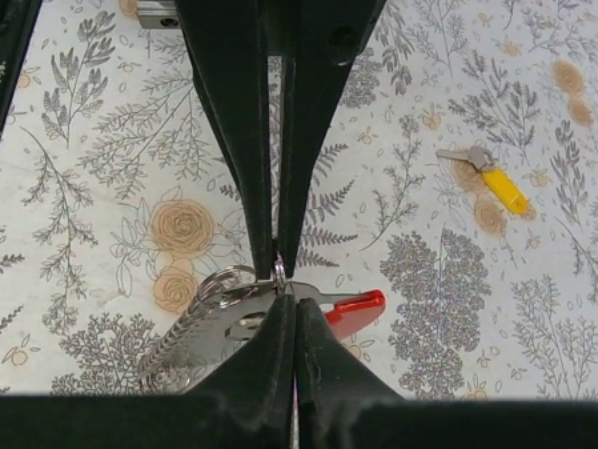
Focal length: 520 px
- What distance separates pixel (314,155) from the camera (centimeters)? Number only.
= 14.4
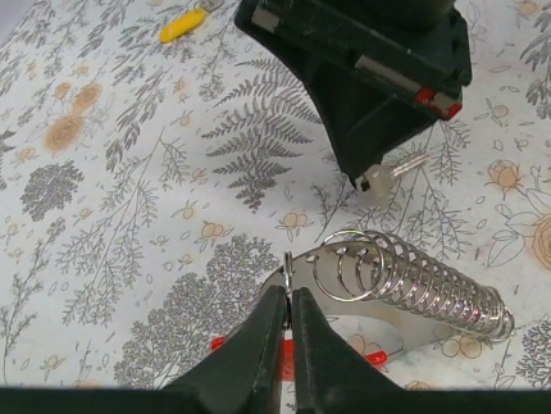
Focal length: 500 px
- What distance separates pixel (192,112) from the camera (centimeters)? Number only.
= 40.7
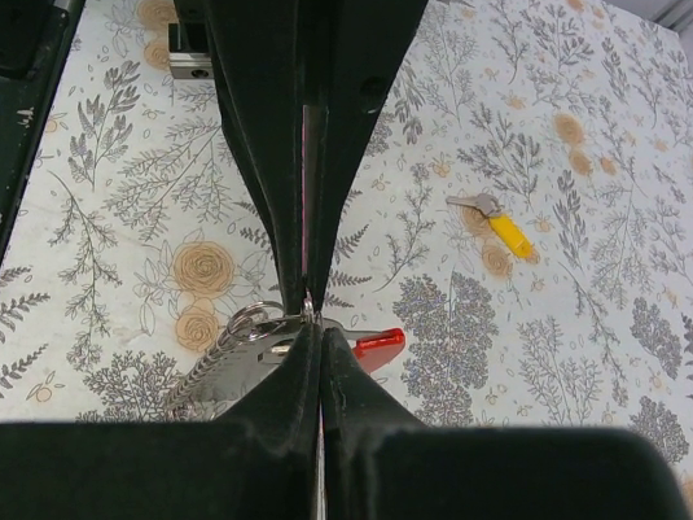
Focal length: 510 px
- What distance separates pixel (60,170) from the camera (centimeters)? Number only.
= 31.3
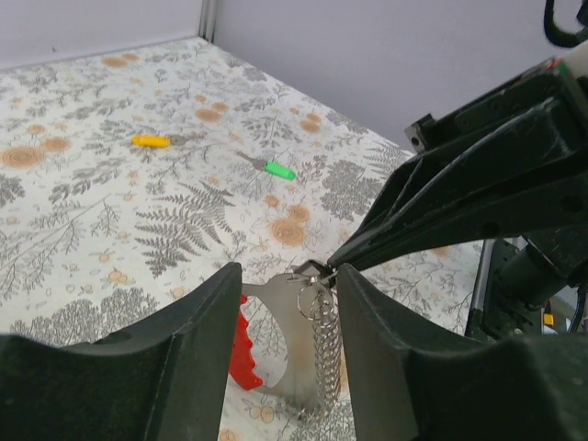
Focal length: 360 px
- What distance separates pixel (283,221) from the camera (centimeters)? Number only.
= 44.7
